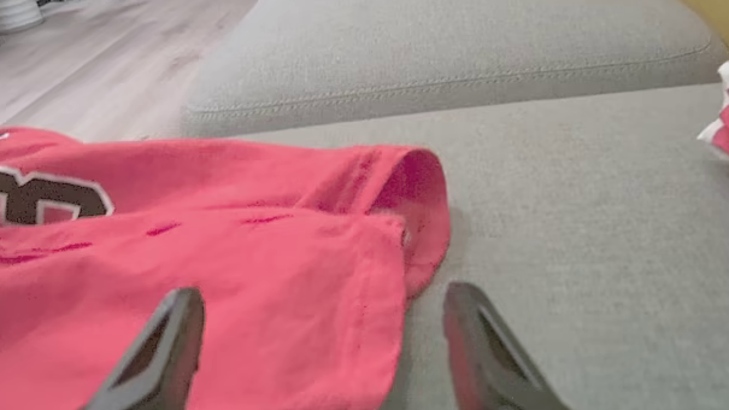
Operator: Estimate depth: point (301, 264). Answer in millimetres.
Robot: It's roughly 196 millimetres from the lens.
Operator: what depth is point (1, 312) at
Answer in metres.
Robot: Maybe 0.206 metres.
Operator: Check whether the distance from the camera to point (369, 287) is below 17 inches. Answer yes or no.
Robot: Yes
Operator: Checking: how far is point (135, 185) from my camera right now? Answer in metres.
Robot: The depth is 0.266 metres.
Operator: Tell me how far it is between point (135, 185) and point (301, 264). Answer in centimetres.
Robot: Around 11.3 centimetres, point to point.
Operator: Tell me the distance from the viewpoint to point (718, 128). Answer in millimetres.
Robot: Close to 279 millimetres.
